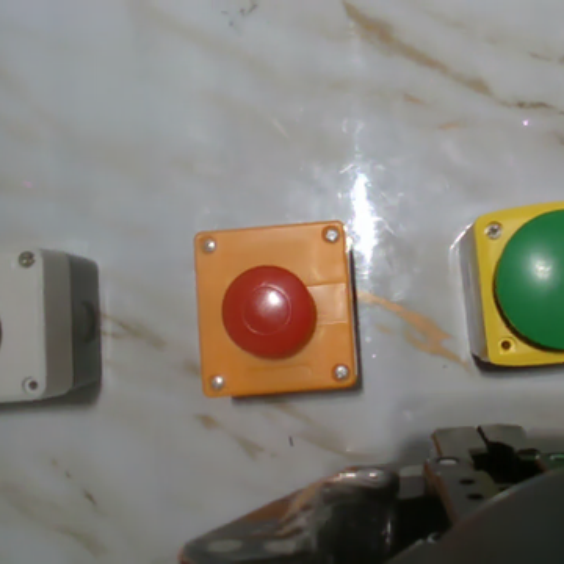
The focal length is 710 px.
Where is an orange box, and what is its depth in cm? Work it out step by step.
Location: (303, 249)
Endpoints: (269, 227), (281, 391)
Span in the image = √((281 - 269)² + (391 - 227)²) = 164 px
Real span ≈ 7.7 cm
Distance from the camera = focal length × real span / span in the image = 710 × 7.7 / 164 = 33.3 cm
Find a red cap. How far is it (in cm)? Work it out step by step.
Location: (268, 307)
Endpoints: (223, 312), (315, 312)
Span in the image = 315 - 223 = 92 px
Real span ≈ 4.0 cm
Distance from the camera = focal length × real span / span in the image = 710 × 4.0 / 92 = 30.9 cm
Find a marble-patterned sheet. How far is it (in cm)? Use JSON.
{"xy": [93, 127], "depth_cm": 40.2}
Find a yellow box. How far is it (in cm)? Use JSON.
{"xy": [500, 350], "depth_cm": 32.6}
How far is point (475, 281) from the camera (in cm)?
34.2
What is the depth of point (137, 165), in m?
0.401
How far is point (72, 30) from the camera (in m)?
0.405
